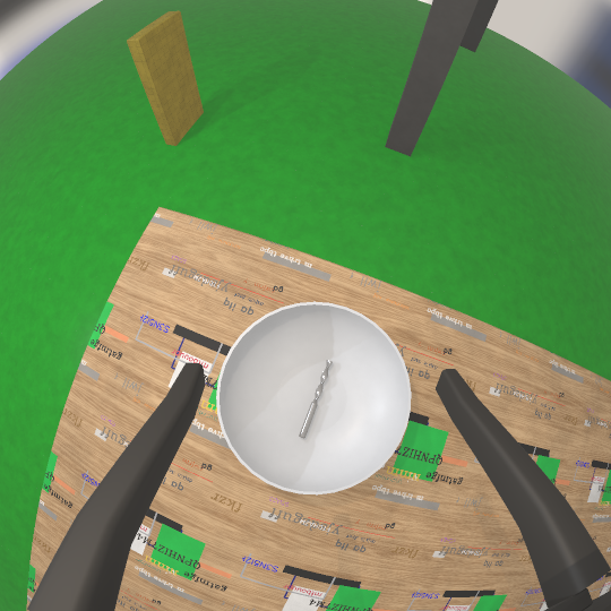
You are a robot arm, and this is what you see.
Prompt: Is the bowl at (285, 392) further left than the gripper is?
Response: Yes.

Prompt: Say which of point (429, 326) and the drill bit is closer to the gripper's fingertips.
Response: closer: the drill bit

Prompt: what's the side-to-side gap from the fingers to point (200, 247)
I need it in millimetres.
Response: 132 mm to the left or so.

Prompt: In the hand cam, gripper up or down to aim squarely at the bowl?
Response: The gripper should go down.

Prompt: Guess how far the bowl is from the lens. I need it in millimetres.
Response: That's 342 mm.

